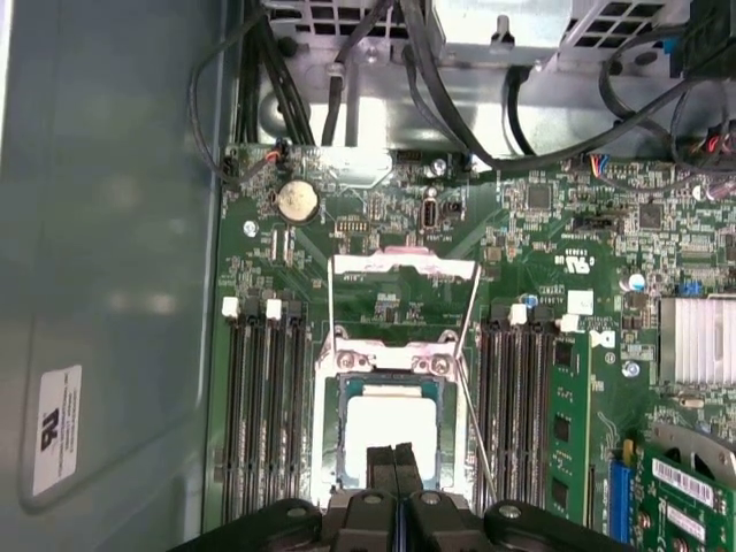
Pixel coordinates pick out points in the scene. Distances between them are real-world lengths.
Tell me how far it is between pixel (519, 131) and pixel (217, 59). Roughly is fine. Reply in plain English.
About 16 centimetres.
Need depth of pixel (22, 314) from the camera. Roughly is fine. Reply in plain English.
Looks like 10 centimetres.
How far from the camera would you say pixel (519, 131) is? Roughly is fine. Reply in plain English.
24 centimetres.
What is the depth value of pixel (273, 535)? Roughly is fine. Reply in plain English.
That's 9 centimetres.
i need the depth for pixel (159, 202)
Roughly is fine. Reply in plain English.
Close to 17 centimetres.
